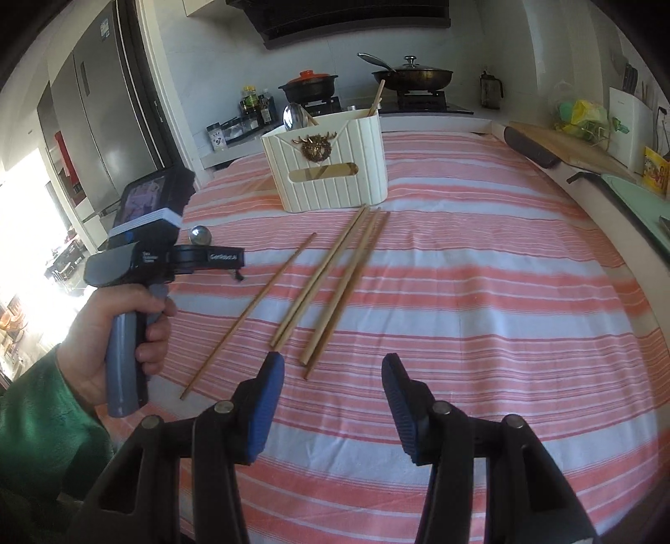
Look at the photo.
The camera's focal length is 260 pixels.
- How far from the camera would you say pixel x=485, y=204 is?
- 29.7 cm
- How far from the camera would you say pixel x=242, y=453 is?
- 6.3 cm
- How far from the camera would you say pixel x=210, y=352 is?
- 21.6 cm
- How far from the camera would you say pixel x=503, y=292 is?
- 19.4 cm
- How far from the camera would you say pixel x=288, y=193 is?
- 35.3 cm
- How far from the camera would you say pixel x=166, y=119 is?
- 63.5 cm
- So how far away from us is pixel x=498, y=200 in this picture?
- 30.0 cm
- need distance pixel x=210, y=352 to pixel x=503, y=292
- 27.3 cm
